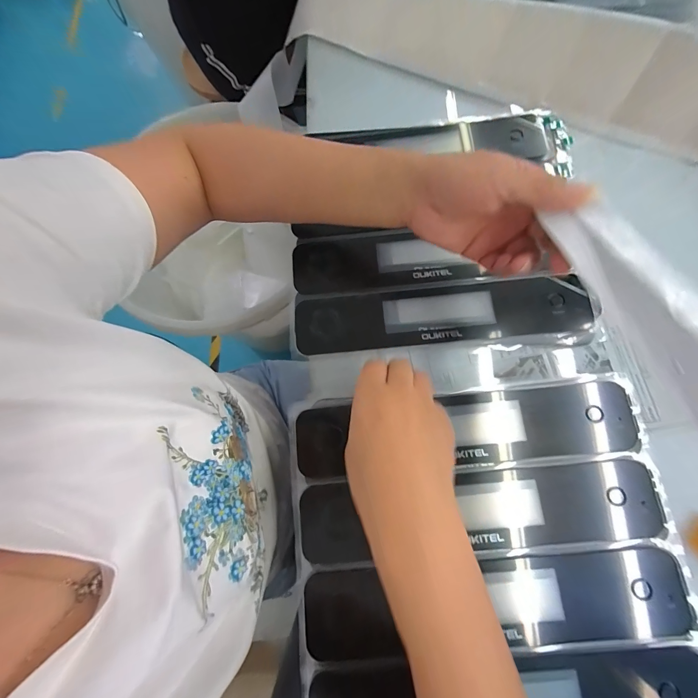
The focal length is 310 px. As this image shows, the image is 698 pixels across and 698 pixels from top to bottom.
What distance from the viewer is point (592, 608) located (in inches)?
10.13

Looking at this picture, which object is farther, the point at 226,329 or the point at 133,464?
the point at 226,329

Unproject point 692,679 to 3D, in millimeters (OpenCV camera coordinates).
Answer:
(272, 262, 245)

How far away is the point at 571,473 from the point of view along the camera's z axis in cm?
28.1

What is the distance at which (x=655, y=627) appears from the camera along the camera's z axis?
25.3cm

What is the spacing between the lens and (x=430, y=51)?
0.446 m

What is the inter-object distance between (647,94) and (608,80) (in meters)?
0.044

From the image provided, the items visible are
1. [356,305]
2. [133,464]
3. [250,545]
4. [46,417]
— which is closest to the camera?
[46,417]

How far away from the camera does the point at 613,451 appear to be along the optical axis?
0.932ft

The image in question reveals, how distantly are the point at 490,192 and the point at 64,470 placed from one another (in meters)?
0.303

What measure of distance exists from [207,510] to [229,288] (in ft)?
2.184

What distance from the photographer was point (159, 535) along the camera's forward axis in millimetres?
170

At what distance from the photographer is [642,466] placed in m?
0.280

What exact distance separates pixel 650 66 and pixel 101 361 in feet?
1.962

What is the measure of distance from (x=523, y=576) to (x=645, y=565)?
0.103 m

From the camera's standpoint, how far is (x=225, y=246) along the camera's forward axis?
806 mm

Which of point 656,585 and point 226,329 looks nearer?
point 656,585

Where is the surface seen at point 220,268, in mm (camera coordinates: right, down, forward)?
(-355, -223, 850)

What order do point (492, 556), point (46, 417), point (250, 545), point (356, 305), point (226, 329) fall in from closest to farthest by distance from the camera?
1. point (46, 417)
2. point (250, 545)
3. point (492, 556)
4. point (356, 305)
5. point (226, 329)

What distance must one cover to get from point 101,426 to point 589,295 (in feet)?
1.429

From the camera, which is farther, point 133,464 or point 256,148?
point 256,148

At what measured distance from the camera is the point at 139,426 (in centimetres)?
19.8

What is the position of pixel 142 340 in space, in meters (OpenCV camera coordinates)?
(-0.147, -0.006, 0.221)
